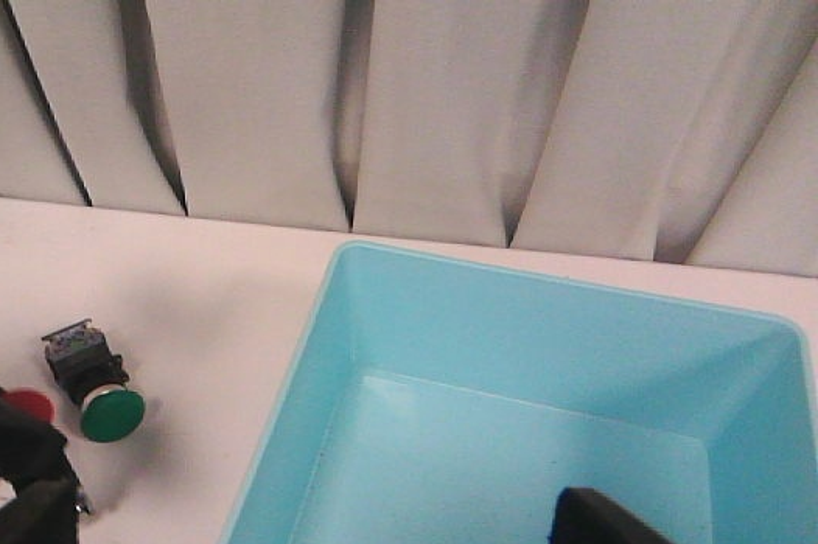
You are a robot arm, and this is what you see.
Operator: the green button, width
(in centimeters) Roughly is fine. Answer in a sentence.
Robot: The green button measures 4 cm across.
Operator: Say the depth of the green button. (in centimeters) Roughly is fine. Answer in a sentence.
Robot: The green button has a depth from the camera of 44 cm.
